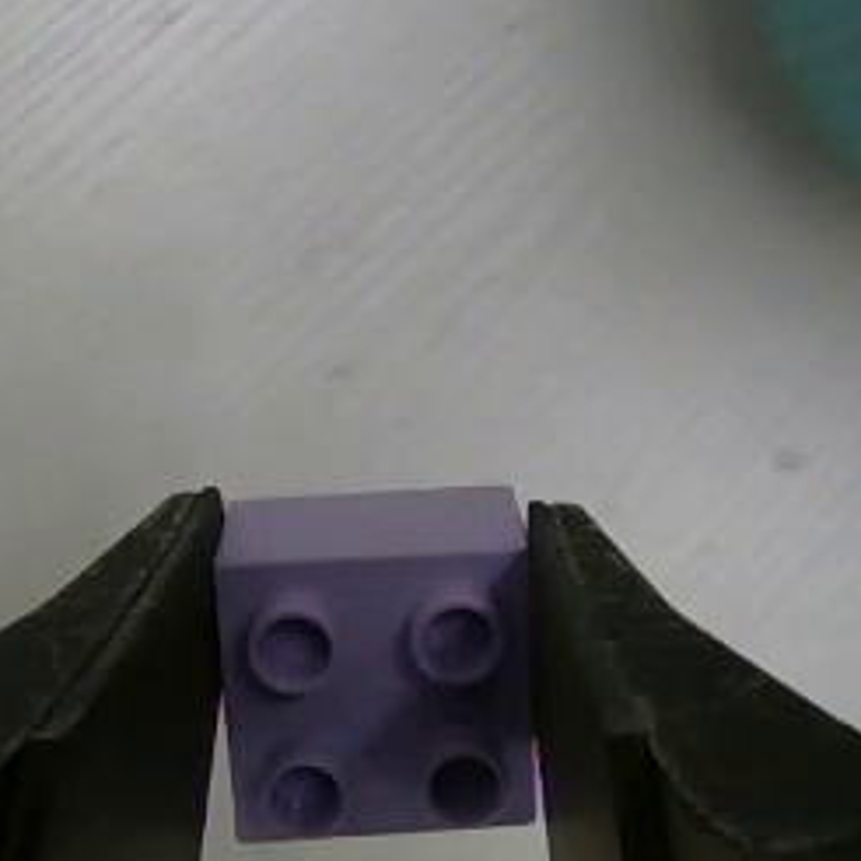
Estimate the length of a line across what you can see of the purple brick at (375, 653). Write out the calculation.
True size: about 3.3 cm
Opposite edges: (366, 493), (386, 832)
Size in pixels = sqrt((386 - 366)^2 + (832 - 493)^2) = 340 px
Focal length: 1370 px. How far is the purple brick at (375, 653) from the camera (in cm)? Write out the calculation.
Distance = focal length * true size / size in pixels = 1370 * 3.3 / 340 = 13.3 cm
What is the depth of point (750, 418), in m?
0.244
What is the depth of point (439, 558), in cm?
12.9
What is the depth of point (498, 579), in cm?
13.1
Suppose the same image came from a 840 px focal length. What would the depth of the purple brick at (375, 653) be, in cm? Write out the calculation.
Distance = focal length * true size / size in pixels = 840 * 3.3 / 340 = 8.2 cm
